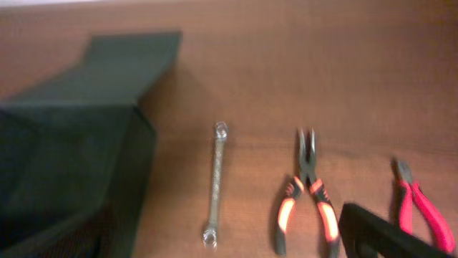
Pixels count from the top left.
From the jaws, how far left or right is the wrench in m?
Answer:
left: 0.020 m
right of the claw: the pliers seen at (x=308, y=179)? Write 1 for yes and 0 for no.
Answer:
1
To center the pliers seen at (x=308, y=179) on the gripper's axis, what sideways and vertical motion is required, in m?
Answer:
right: 0.102 m, down: 0.111 m
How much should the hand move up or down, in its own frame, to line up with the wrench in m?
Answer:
down: 0.159 m
